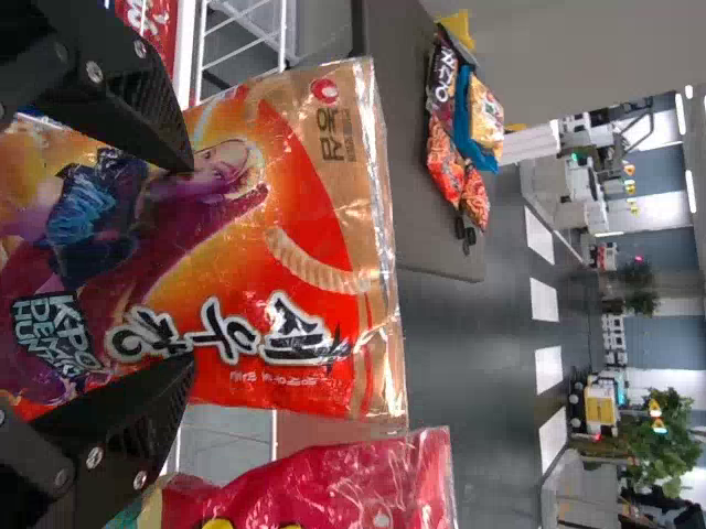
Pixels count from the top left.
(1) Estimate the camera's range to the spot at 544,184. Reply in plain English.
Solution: The depth is 5496 millimeters.
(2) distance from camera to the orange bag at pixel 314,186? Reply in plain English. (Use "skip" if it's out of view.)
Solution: About 159 millimeters from the camera.
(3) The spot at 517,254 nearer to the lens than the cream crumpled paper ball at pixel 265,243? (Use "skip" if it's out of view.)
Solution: skip
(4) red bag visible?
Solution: Yes.
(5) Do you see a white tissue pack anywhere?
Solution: No.
